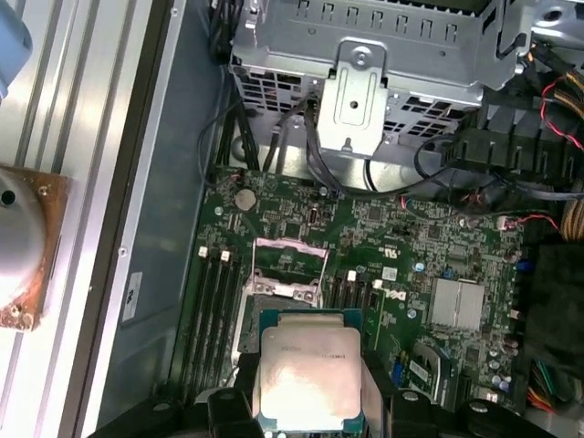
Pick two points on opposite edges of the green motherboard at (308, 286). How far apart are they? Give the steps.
Physical span ≈ 30.3 cm
Endpoints: (188, 283), (512, 293)
Span in the image = sqrt((512 - 188)^2 + (293 - 283)^2) = 324 px
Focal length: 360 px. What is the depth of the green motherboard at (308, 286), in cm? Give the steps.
Depth = focal length * physical span / span in the image = 360 * 30.3 / 324 = 33.7 cm
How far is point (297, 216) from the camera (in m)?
0.344
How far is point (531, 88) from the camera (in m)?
0.265
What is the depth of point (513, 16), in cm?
22.7
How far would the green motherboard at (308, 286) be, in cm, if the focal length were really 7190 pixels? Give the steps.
Depth = focal length * physical span / span in the image = 7190 * 30.3 / 324 = 672.4 cm
